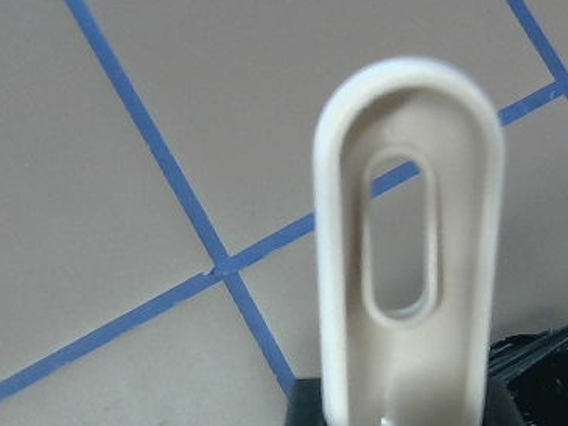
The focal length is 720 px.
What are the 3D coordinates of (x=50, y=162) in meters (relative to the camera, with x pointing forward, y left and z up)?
(0.459, 0.143, 0.031)

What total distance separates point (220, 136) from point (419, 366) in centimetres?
32.9

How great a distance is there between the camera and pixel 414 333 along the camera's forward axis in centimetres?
14.5

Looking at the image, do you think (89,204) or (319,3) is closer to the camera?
(89,204)

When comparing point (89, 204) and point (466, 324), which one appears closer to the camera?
point (466, 324)

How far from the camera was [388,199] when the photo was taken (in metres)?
0.445

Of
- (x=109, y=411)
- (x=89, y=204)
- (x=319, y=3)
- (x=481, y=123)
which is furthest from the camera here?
(x=319, y=3)

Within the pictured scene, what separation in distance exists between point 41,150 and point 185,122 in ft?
0.296

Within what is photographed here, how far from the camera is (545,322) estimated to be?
42.5 centimetres

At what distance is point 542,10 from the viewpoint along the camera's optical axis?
1.559 ft

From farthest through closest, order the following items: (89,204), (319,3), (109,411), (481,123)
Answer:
1. (319,3)
2. (89,204)
3. (109,411)
4. (481,123)

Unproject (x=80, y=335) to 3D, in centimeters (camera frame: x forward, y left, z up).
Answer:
(43.3, 12.0, -7.3)

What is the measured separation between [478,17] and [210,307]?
25.6cm

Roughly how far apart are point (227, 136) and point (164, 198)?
0.055 meters

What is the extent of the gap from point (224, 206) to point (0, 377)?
16.4 cm

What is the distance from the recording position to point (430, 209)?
0.460 ft

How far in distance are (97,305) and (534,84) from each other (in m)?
0.307

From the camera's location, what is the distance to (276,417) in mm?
416

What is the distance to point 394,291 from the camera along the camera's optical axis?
43.4cm

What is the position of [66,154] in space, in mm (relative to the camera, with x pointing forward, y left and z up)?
(460, 134, 35)

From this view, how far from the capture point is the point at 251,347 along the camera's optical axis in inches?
16.74

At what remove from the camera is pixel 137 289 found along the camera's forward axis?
438 millimetres
